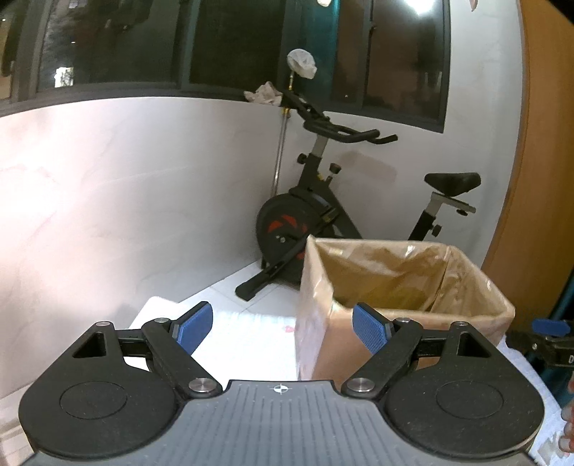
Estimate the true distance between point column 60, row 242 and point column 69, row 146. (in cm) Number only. 31.9
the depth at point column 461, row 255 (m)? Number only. 0.386
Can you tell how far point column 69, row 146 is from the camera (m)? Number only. 0.593
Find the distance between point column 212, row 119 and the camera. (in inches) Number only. 41.8
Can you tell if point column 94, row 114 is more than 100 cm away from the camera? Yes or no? No.
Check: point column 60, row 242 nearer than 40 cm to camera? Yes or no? No.
